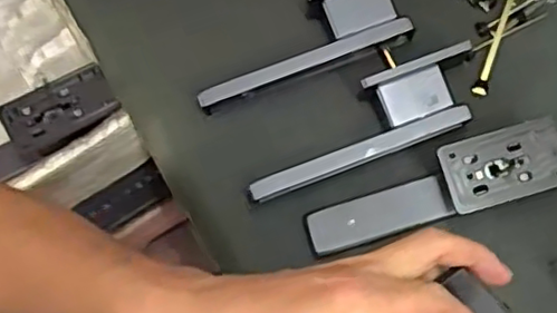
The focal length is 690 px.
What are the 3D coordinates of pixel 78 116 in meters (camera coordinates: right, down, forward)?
(-0.159, -0.034, 0.591)

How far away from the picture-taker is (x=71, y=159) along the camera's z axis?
0.59m

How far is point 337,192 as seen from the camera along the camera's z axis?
50.3 centimetres

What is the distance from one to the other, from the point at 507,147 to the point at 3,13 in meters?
0.47

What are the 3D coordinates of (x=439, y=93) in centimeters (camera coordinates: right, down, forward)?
(11.6, -4.6, 48.1)

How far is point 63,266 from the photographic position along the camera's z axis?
39.5cm

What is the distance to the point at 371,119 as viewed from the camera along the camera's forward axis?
525mm

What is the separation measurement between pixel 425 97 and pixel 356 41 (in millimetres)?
69

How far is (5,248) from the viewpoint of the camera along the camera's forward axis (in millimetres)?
421

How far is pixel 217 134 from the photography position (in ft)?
1.79

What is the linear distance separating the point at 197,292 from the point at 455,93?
263mm

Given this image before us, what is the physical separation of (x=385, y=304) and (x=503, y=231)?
18.1 cm

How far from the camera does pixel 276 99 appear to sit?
546 millimetres

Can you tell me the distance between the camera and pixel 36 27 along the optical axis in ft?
2.17

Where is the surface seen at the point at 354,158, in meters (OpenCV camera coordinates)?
(0.054, 0.001, 0.482)

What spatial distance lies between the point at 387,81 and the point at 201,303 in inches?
8.58

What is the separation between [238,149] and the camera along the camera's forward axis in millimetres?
538
